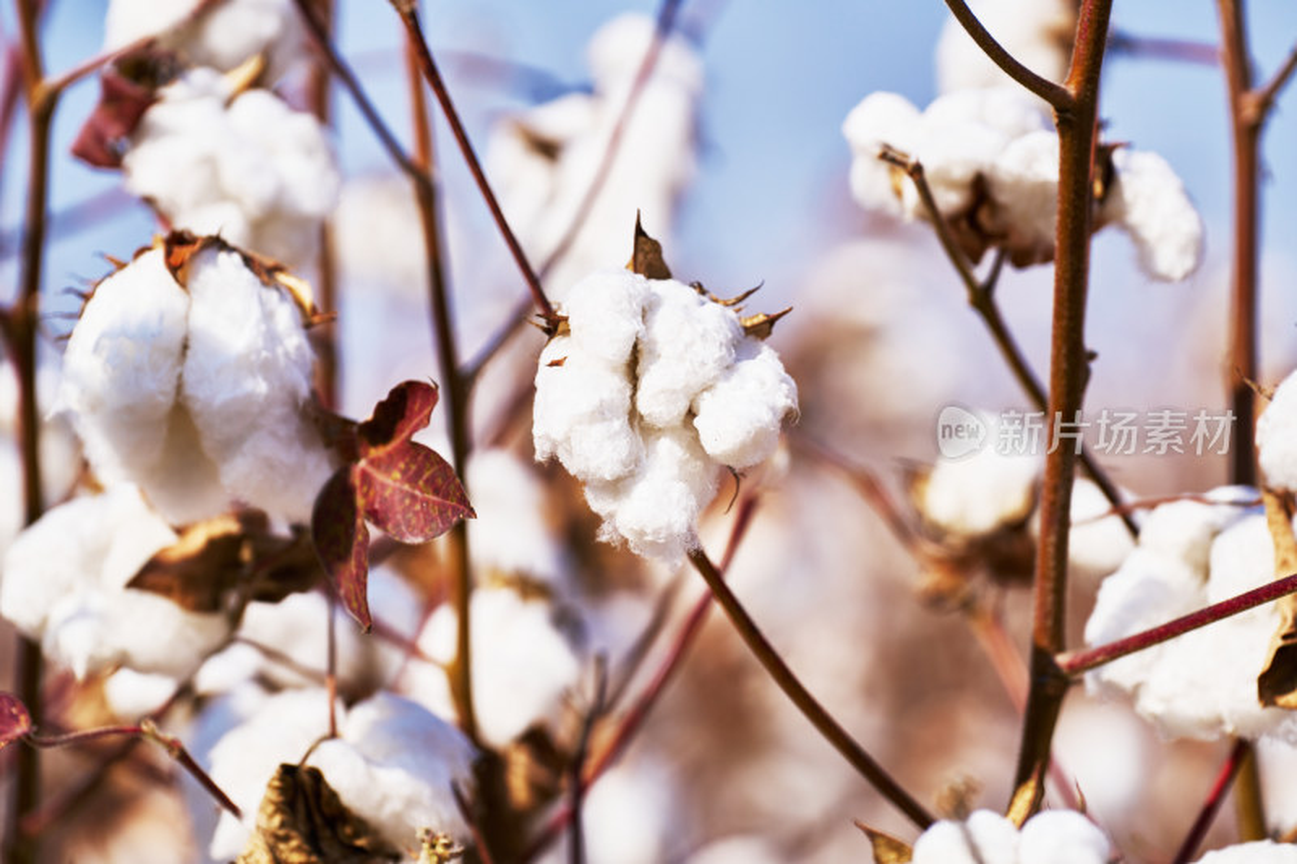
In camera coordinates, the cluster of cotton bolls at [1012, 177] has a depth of 502 mm.
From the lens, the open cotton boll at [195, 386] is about 459 mm away.
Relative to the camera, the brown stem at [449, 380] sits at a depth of 588 mm.
